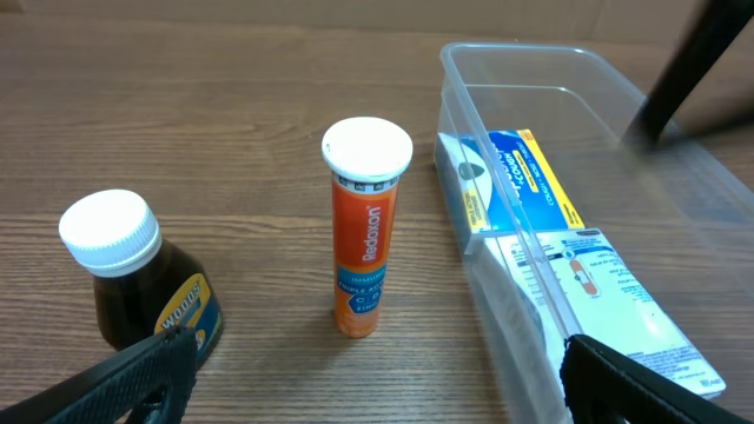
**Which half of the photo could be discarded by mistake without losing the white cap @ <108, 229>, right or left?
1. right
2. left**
1.

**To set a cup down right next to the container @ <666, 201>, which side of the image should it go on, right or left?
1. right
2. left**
1.

